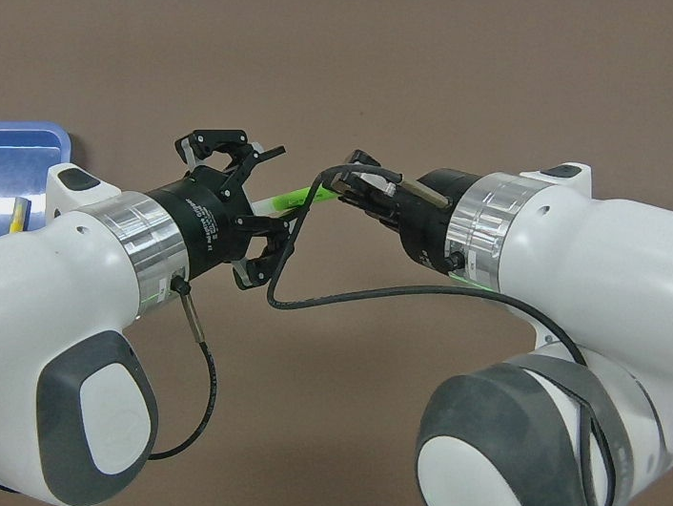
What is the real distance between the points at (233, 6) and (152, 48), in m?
0.127
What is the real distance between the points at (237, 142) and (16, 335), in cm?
26.2
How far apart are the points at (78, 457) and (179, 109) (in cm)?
60.7
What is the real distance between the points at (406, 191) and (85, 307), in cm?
22.9
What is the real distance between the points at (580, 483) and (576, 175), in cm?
21.8
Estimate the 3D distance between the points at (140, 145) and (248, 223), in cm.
42.1
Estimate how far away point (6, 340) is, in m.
0.362
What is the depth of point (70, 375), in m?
0.384
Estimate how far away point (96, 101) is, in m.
0.898
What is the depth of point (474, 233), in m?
0.410
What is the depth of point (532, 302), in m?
0.388
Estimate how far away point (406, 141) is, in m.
0.899
